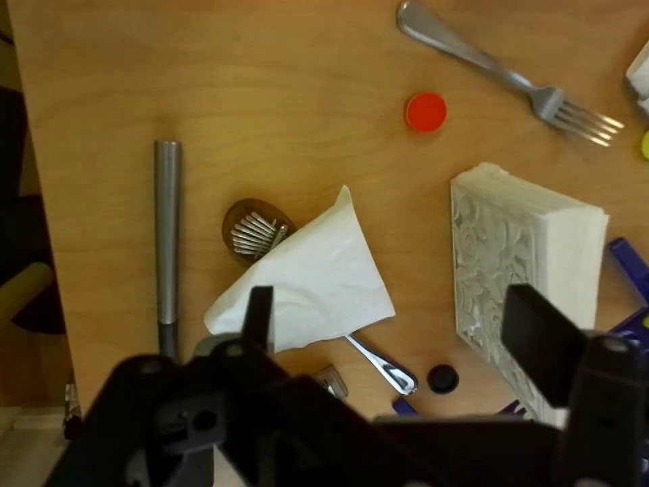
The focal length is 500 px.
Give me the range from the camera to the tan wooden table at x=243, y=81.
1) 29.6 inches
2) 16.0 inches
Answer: 2) 16.0 inches
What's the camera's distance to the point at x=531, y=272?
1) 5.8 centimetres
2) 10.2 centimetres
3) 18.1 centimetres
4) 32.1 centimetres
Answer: 4) 32.1 centimetres
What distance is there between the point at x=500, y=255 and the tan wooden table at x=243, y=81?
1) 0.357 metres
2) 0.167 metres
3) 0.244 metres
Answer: 3) 0.244 metres
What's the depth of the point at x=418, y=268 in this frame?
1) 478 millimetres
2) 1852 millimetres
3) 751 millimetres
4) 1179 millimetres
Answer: 1) 478 millimetres
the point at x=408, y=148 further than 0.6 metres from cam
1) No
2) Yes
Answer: 1) No
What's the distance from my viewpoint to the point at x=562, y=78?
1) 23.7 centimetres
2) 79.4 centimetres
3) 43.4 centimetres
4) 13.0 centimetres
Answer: 3) 43.4 centimetres
